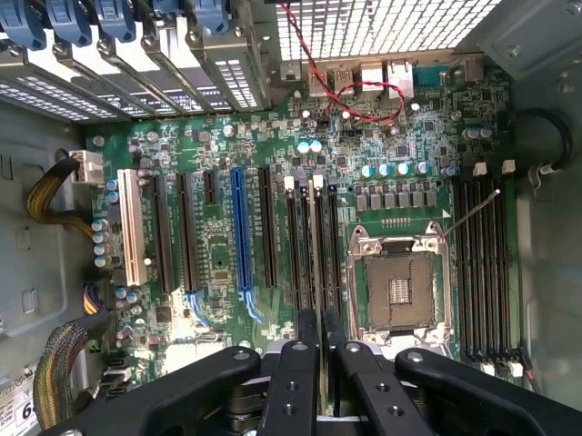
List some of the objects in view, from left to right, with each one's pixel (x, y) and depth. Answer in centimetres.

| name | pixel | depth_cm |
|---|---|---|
| black yellow cable bundle | [40, 197] | 20.7 |
| black yellow cable bundle | [54, 401] | 19.8 |
| multicolored cable bundle | [92, 304] | 24.1 |
| green computer motherboard | [405, 229] | 27.1 |
| black cable | [565, 160] | 21.8 |

